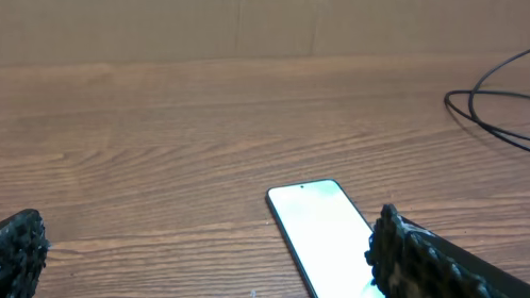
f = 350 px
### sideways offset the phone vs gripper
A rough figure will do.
Right: 0.10 meters.

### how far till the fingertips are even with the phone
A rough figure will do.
0.15 meters.

